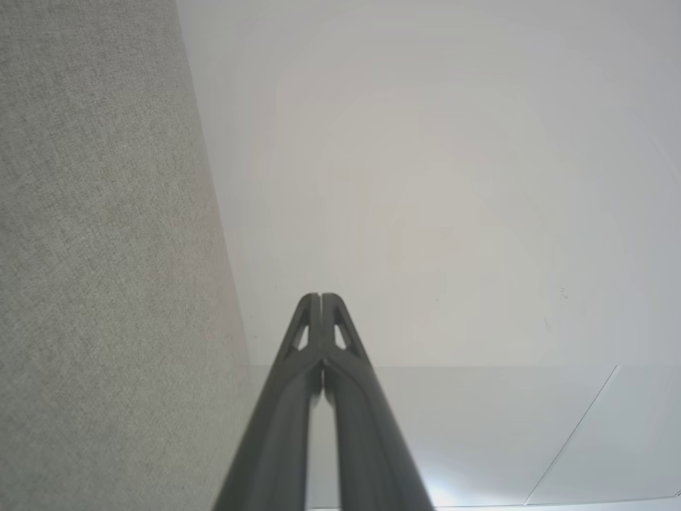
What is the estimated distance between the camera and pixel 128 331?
0.670 ft

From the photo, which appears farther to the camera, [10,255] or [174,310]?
[174,310]

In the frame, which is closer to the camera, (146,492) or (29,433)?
(29,433)

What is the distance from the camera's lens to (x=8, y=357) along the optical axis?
129mm

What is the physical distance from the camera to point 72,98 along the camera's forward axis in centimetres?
15.7

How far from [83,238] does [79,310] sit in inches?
1.41

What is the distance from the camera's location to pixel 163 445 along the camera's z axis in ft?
0.810

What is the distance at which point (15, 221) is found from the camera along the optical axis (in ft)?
0.424

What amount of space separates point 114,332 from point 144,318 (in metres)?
0.030

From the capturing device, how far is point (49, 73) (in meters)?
0.144

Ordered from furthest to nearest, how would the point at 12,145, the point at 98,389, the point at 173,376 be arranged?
the point at 173,376 > the point at 98,389 > the point at 12,145

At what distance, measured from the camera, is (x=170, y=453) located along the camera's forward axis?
255mm

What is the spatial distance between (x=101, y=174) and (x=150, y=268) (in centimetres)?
7.2

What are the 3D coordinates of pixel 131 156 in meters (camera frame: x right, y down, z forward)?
(-0.129, -0.062, 0.207)

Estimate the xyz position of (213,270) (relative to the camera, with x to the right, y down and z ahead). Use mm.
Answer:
(-135, 16, 366)

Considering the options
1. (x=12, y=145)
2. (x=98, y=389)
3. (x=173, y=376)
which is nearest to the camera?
(x=12, y=145)

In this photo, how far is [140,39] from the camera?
0.221 meters

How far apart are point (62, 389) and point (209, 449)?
22.0cm

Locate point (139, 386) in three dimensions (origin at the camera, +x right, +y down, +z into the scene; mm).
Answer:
(-128, 83, 216)

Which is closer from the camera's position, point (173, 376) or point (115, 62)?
point (115, 62)

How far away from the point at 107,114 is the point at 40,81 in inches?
1.80

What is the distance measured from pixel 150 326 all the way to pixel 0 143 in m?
0.139

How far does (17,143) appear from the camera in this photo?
12.9 cm
